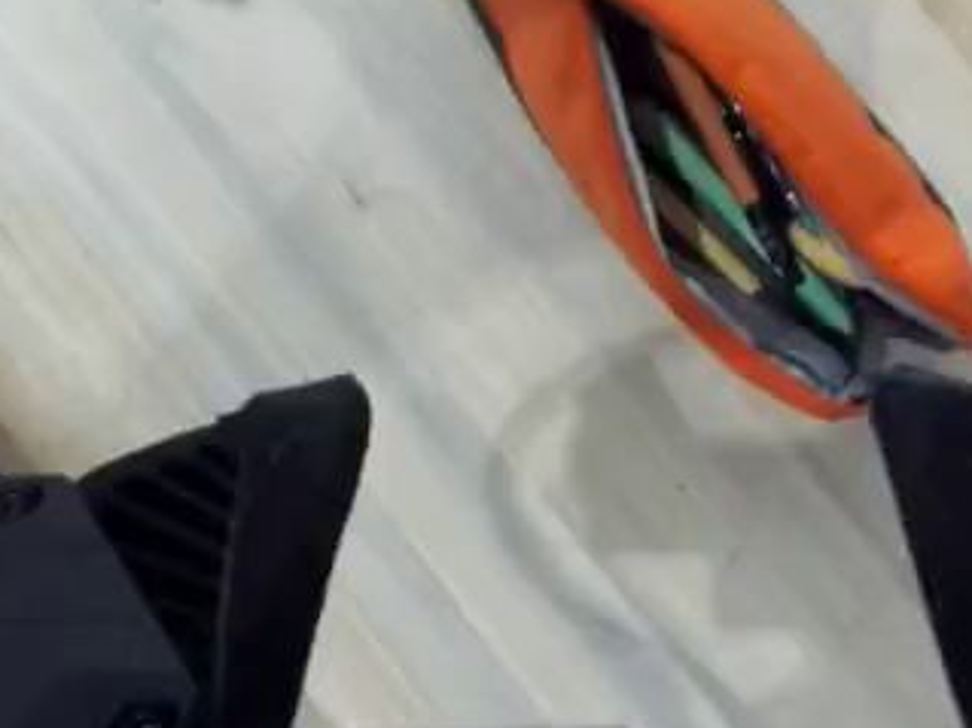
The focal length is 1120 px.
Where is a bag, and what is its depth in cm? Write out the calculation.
Position in the image: (772, 214)
Endpoints: (586, 199), (797, 28)
Span in pixels = sqrt((797 - 586)**2 + (199 - 28)**2) = 272 px
Real span ~ 8.9 cm
Distance from the camera = focal length * real span / span in pixels = 1120 * 8.9 / 272 = 36.6 cm
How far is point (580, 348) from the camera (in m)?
0.432
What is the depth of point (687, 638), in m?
0.436
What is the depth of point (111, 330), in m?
0.459
